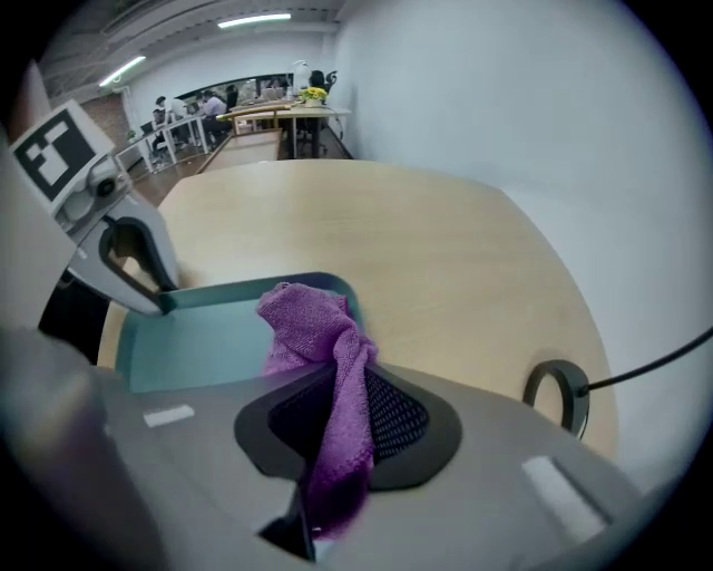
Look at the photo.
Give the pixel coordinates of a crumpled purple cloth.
x=323, y=334
